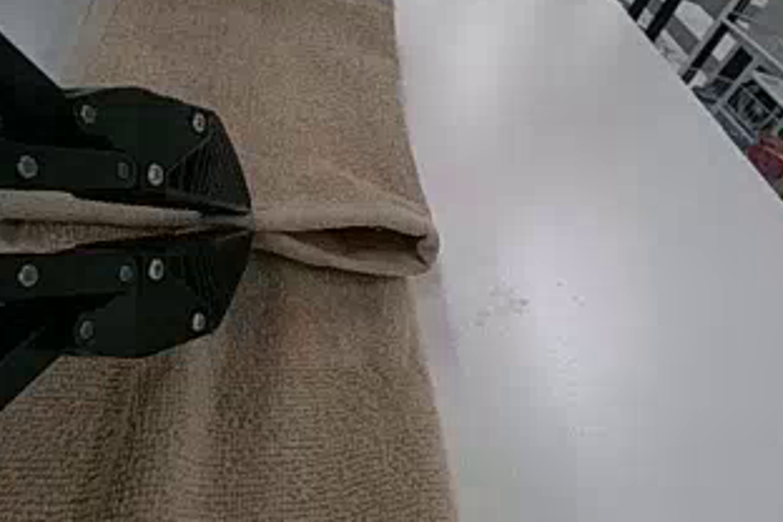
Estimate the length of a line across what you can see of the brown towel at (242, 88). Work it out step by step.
Real size ≈ 16.4 cm
Edge pixels: (80, 36), (408, 141)
Size in pixels = √((408 − 80)² + (141 − 36)²) = 344 px
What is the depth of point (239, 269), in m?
0.176
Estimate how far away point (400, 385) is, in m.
0.194
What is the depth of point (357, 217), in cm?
22.0
